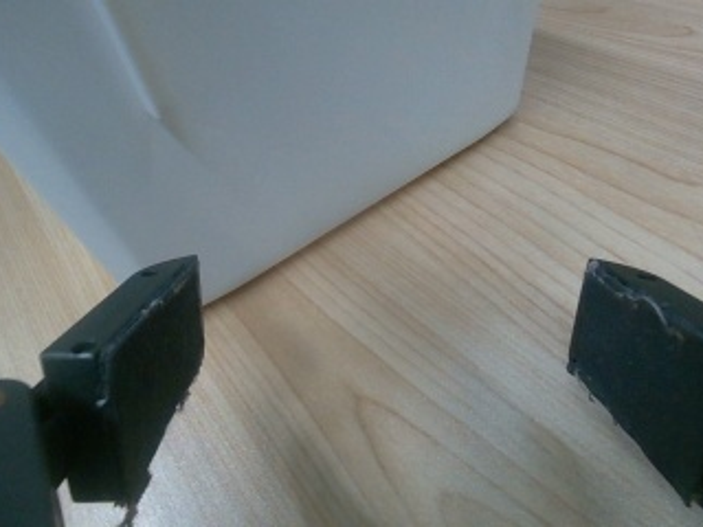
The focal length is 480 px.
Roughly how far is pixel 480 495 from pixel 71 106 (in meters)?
0.115

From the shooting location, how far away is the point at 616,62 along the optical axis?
20.8 centimetres

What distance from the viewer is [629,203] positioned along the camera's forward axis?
0.156 meters

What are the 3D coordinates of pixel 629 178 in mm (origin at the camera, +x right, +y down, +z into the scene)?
(94, -29, 162)

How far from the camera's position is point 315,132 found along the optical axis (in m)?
0.126

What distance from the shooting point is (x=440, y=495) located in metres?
0.107

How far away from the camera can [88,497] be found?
0.066m

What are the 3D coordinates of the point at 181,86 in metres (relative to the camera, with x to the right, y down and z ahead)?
(-0.035, -0.036, 0.096)

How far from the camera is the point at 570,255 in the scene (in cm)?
14.5

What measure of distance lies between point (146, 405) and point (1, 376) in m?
0.104

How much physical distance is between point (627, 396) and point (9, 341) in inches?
6.76

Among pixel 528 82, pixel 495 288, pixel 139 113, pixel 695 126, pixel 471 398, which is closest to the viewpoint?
pixel 139 113

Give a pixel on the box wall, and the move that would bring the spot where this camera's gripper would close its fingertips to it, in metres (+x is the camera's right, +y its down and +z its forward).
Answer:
(315, 113), offset (-0.015, -0.045, 0.009)

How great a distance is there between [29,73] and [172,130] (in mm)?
27

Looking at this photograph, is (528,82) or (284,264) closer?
(284,264)

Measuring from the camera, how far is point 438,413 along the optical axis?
119 millimetres

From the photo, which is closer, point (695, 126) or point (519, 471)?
point (519, 471)

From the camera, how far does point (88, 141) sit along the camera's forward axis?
92 millimetres
